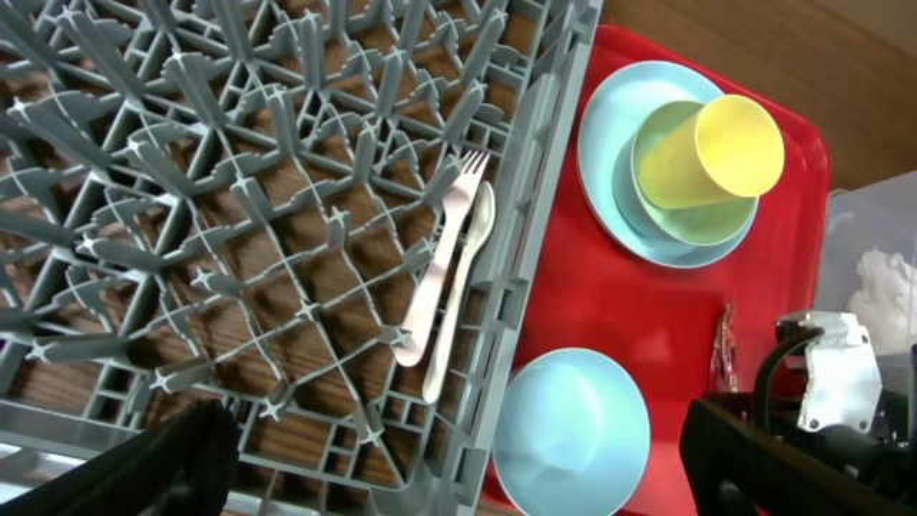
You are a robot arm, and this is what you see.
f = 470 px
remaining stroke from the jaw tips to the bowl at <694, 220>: 292 millimeters
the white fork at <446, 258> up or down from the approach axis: down
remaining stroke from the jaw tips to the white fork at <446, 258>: 215 millimeters
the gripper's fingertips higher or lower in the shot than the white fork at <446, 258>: lower
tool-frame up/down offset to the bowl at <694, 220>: down: 69 millimeters
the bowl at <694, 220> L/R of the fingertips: right
